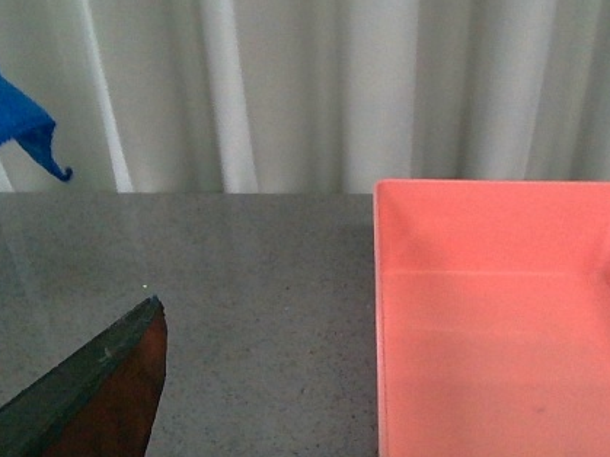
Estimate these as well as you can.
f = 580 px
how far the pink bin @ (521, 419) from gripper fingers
361 millimeters

